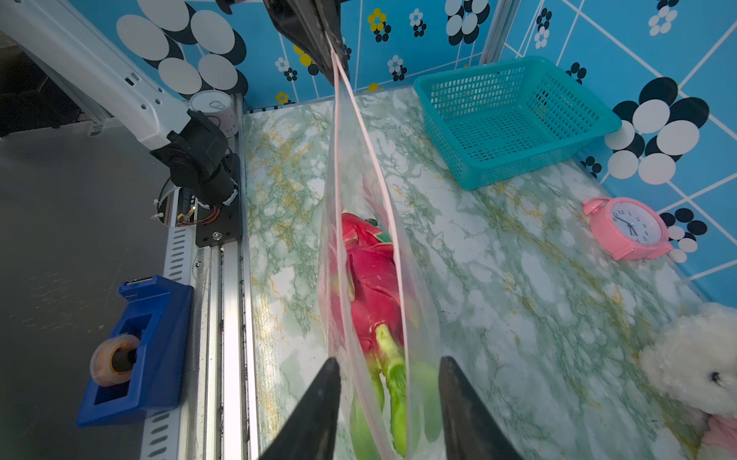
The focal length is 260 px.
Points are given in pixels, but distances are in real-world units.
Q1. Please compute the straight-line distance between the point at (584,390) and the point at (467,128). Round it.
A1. 52 centimetres.

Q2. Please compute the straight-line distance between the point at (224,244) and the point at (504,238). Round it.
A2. 49 centimetres.

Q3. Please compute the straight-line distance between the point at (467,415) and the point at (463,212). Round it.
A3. 46 centimetres.

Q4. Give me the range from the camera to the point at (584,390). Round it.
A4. 36 centimetres.

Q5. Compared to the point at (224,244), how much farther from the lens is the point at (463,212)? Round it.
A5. 7 centimetres.

